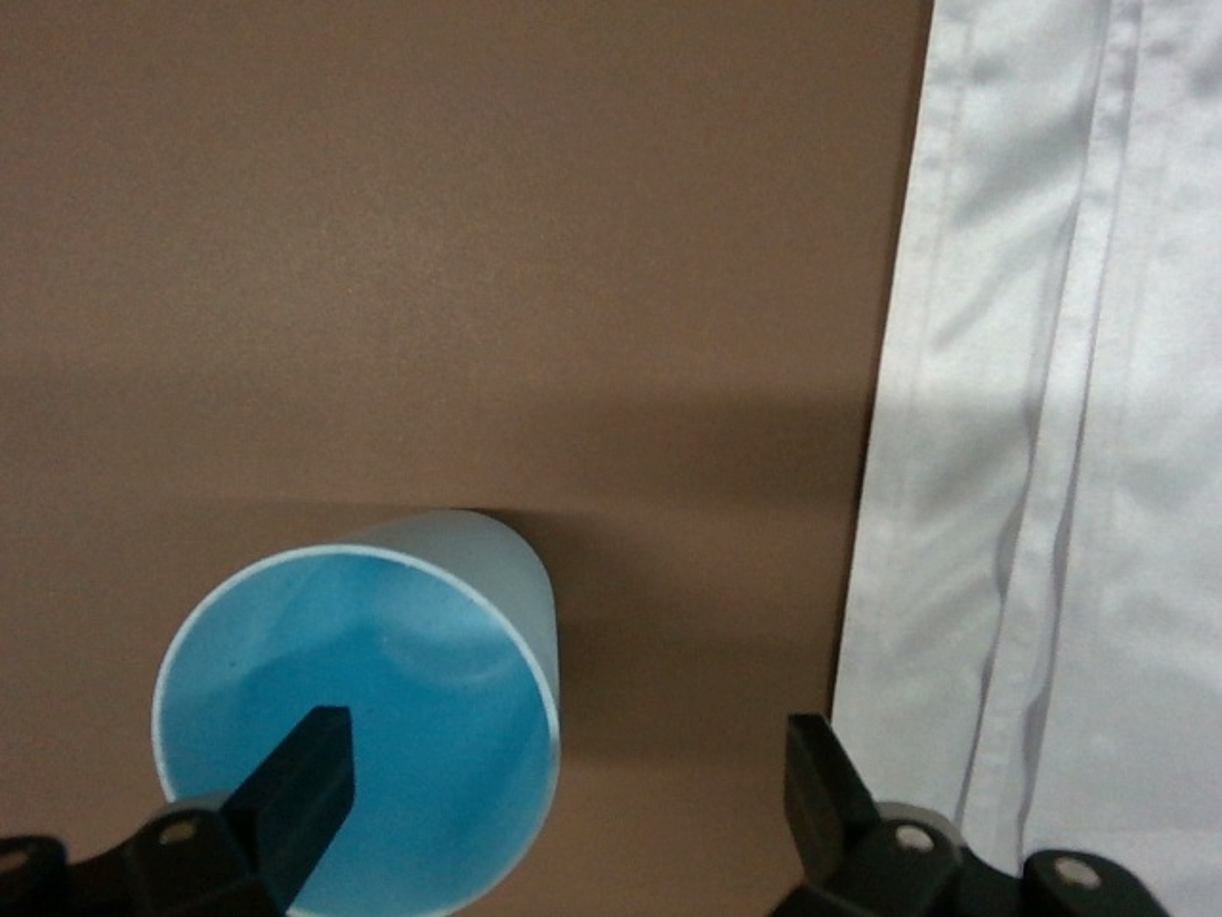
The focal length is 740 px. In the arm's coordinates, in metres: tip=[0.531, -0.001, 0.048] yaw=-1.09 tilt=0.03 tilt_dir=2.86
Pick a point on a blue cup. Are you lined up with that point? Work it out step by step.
Blue cup: at (365, 709)
Spot straight below the gripper: (570, 746)
Offset right in the image ≈ -0.058 m
Offset up in the image ≈ -0.005 m, ignoring height (the point only appears above the landing spot because of the viewpoint)
Image right, in the arm's axes = (cos(yaw), sin(yaw)) = (cos(-1.09), sin(-1.09)) = (0.462, -0.887)
Image up, in the arm's axes = (-sin(yaw), cos(yaw)) = (0.887, 0.462)
Move = offset right × image right + offset up × image up = -0.058 × (0.462, -0.887) + (-0.005) × (0.887, 0.462) = (-0.031, 0.049) m
Target = tip + move = (0.531, -0.001) + (-0.031, 0.049) = (0.500, 0.048) m
Distance to move = √((-0.031)² + 0.049²) = 0.058 m
Lined up (within 0.02 m)? 0.058 ≥ 0.02, so no
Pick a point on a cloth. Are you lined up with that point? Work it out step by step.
Cloth: at (1032, 480)
Spot straight below the gripper: (570, 746)
Offset right in the image ≈ 0.126 m
Offset up in the image ≈ 0.052 m
Image right, in the arm's axes = (cos(yaw), sin(yaw)) = (cos(-1.09), sin(-1.09)) = (0.462, -0.887)
Image up, in the arm's axes = (-sin(yaw), cos(yaw)) = (0.887, 0.462)
Move = offset right × image right + offset up × image up = 0.126 × (0.462, -0.887) + 0.052 × (0.887, 0.462) = (0.104, -0.088) m
Target = tip + move = (0.531, -0.001) + (0.104, -0.088) = (0.635, -0.089) m
Distance to move = √(0.104² + (-0.088)²) = 0.136 m
Lined up (within 0.02 m)? 0.136 ≥ 0.02, so no
